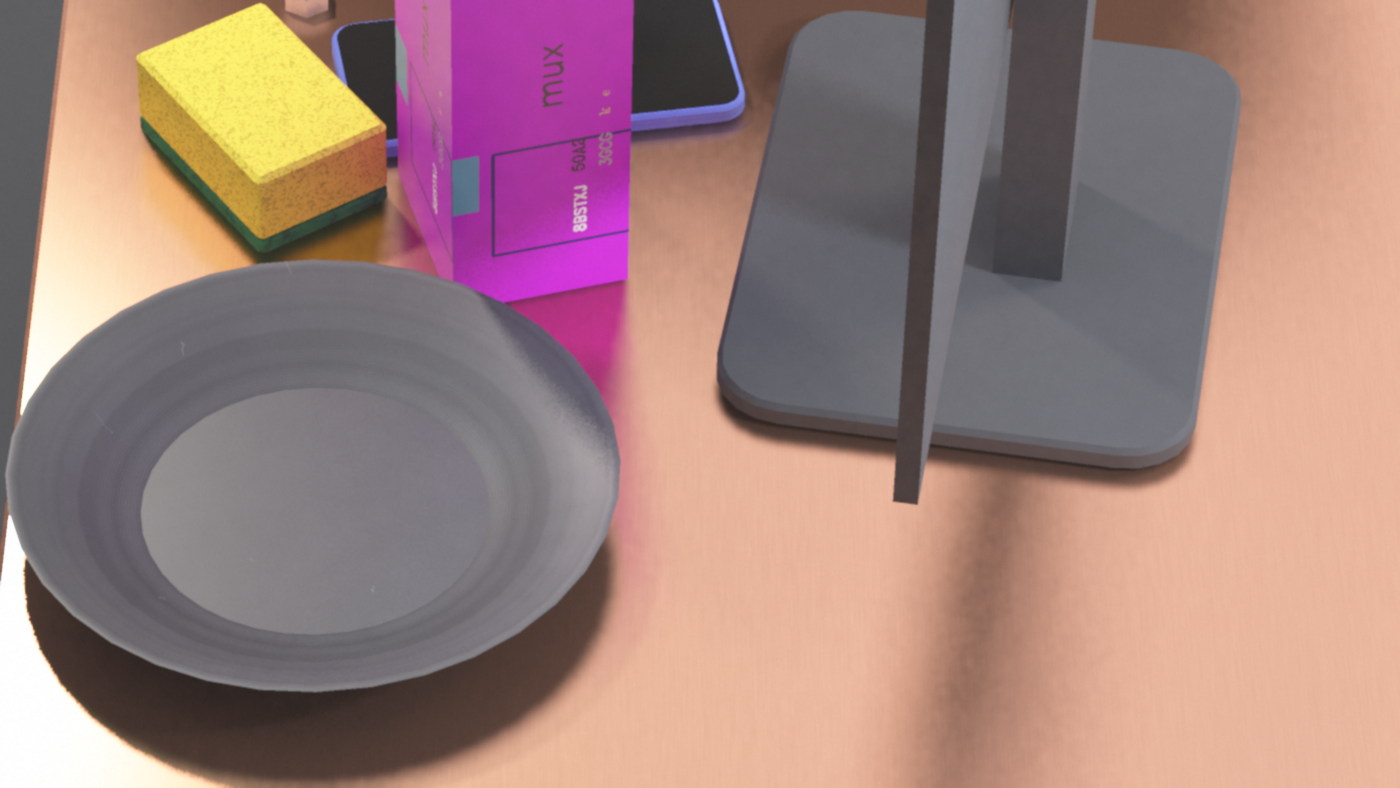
### Report the depth value at the surface at 537,27. I need it in centimetres. Roughly is fine. Write numbers in words.
One hundred ninety centimetres

### Quick one: depth of the plate at 313,475 (centimetres)? Roughly is fine. Write numbers in words.
One hundred ninety-two centimetres

### Less than 340 centimetres from the camera: is that where the monitor at 1045,245 is?
Yes

### How far is the plate at 313,475 located from the sponge at 262,127 (centimetres)? Roughly is fine. Write numbers in words.
Fifteen centimetres

### From the camera, how far is the sponge at 262,127 (centimetres)? Roughly is fine. Write numbers in words.
Two hundred centimetres

